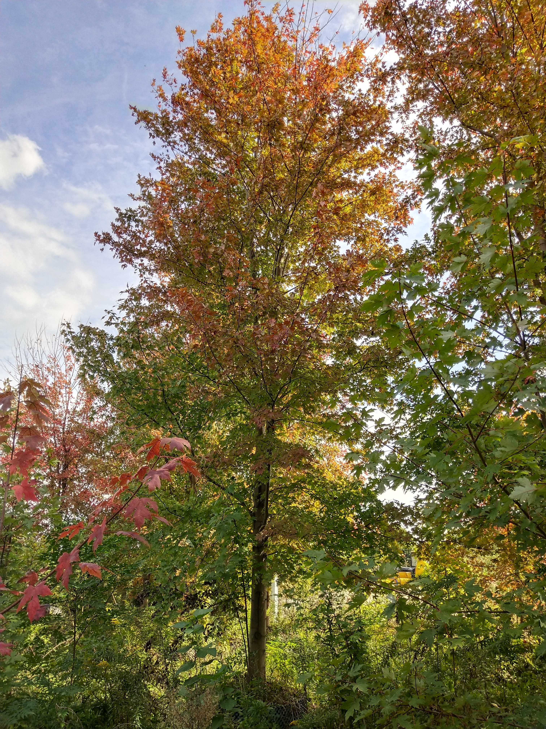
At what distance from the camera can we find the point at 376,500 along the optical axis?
4.57 metres

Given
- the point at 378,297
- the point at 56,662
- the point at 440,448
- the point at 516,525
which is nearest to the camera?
the point at 378,297

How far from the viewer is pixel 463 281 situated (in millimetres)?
1975

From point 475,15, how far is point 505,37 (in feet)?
1.88

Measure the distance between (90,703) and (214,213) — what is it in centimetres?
562

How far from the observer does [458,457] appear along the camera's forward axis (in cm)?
209

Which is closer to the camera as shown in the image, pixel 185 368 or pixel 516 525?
pixel 516 525

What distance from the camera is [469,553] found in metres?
4.26

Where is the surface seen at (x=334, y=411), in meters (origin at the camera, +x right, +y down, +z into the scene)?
(0.69, 0.53, 4.36)

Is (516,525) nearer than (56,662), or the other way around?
(516,525)

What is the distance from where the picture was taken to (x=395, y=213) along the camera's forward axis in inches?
242

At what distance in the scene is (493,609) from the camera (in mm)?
2811

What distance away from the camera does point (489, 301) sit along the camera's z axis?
6.03 ft

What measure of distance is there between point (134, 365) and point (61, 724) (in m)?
5.06

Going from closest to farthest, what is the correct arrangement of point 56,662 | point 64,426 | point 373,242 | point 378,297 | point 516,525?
point 378,297 < point 516,525 < point 56,662 < point 373,242 < point 64,426

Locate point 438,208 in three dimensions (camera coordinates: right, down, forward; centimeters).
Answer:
(76, -72, 179)

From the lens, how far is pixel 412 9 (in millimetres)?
4000

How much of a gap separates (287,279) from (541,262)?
4.66 metres

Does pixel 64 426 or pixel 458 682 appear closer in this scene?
pixel 458 682

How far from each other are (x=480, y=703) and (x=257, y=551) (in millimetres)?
3102

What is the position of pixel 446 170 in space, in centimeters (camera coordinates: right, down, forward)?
(76, -85, 170)

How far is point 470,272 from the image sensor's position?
3.20 m

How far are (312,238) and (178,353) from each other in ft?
7.68
